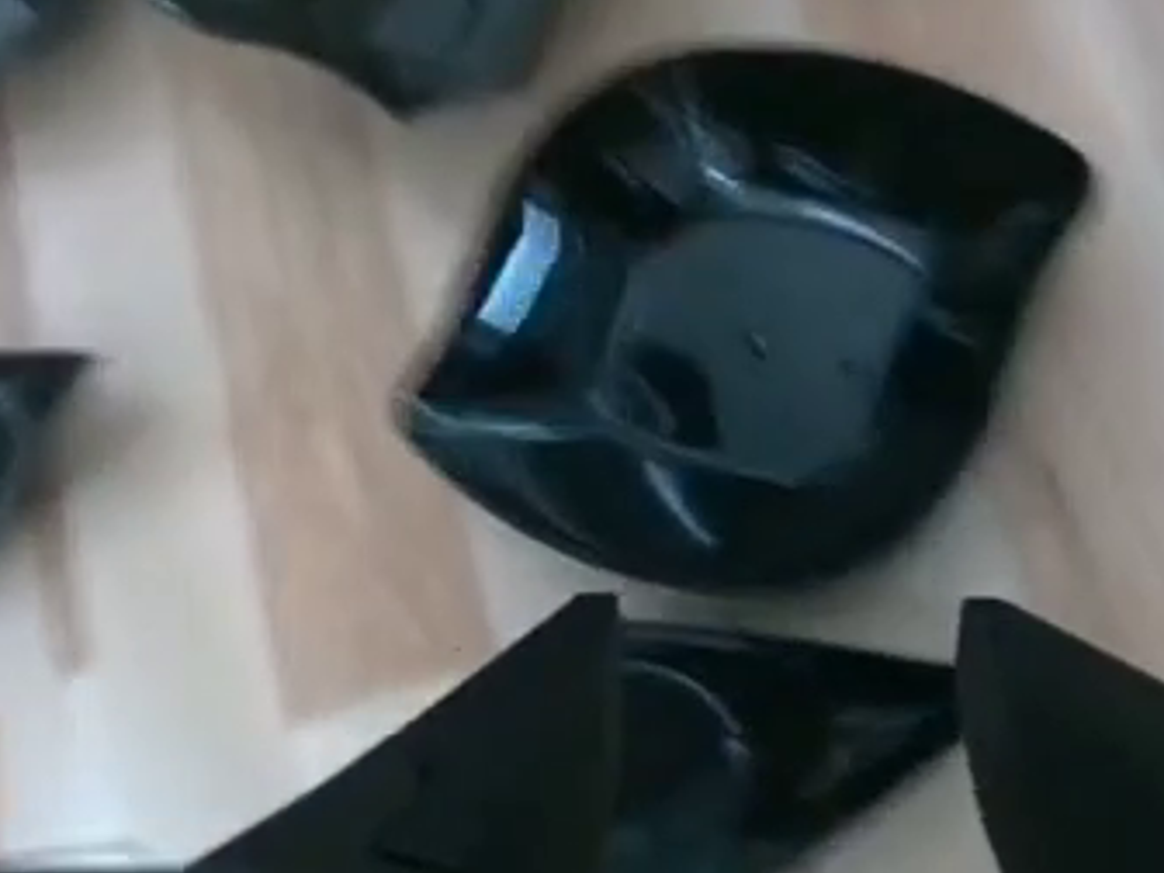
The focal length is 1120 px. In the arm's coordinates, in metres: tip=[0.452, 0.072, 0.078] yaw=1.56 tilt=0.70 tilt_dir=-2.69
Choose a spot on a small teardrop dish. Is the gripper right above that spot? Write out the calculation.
Small teardrop dish: at (739, 750)
Where the gripper would land: (895, 671)
Offset right in the picture ≈ -0.023 m
Offset up in the picture ≈ -0.010 m
Picture right, in the arm's axes = (cos(yaw), sin(yaw)) = (cos(1.56), sin(1.56)) = (0.011, 1.000)
Picture up, in the arm's axes = (-sin(yaw), cos(yaw)) = (-1.000, 0.011)
Move = offset right * picture right + offset up * picture up = -0.023 * (0.011, 1.000) + (-0.010) * (-1.000, 0.011) = (0.010, -0.023) m
New position = tip + move = (0.452, 0.072) + (0.010, -0.023) = (0.462, 0.049) m
Distance to move = sqrt(0.010^2 + (-0.023)^2) = 0.025 m
Lined up (within 0.02 m)? 0.025 >= 0.02, so no
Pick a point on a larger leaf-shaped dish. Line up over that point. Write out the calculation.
Larger leaf-shaped dish: at (739, 306)
Where the gripper would land: (895, 671)
Offset right in the picture ≈ -0.019 m
Offset up in the picture ≈ 0.054 m
Picture right, in the arm's axes = (cos(yaw), sin(yaw)) = (cos(1.56), sin(1.56)) = (0.011, 1.000)
Picture up, in the arm's axes = (-sin(yaw), cos(yaw)) = (-1.000, 0.011)
Move = offset right * picture right + offset up * picture up = -0.019 * (0.011, 1.000) + 0.054 * (-1.000, 0.011) = (-0.054, -0.018) m
New position = tip + move = (0.452, 0.072) + (-0.054, -0.018) = (0.398, 0.054) m
Distance to move = sqrt((-0.054)^2 + (-0.018)^2) = 0.057 m
Already lined up (within 0.02 m)? 0.057 >= 0.02, so no
